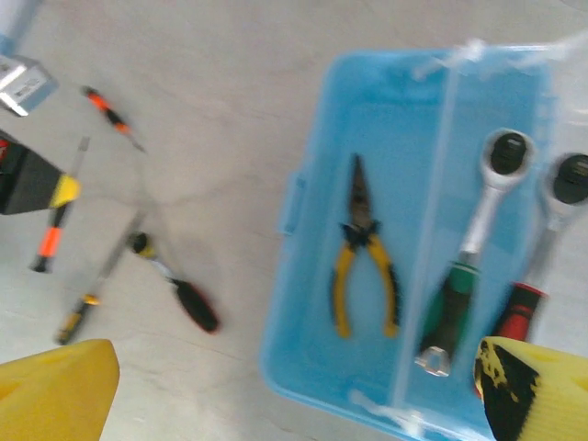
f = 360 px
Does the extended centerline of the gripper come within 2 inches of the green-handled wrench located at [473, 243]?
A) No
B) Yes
A)
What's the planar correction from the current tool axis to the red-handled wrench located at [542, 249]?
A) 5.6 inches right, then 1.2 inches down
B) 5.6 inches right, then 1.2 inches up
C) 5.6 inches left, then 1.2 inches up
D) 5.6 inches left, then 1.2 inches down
A)
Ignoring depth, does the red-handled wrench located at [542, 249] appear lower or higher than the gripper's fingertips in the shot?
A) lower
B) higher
B)
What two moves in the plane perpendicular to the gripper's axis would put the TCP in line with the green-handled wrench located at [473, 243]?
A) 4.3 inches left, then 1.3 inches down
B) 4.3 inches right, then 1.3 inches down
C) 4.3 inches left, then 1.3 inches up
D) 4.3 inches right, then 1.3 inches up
B)
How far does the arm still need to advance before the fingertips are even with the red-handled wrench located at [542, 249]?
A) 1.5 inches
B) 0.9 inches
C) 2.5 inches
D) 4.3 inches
D)
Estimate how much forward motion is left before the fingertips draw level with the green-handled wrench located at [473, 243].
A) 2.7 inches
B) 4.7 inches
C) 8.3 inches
B)
